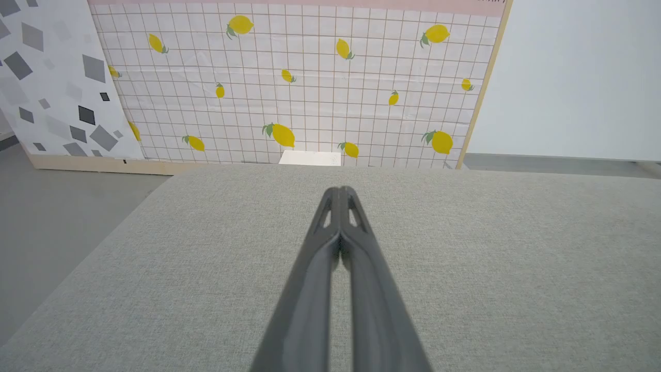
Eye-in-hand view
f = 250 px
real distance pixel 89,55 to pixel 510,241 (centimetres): 123.8
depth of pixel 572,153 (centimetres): 114.9
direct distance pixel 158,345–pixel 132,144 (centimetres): 106.0
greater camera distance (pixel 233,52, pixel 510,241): pixel 233,52
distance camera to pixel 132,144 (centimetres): 100.0
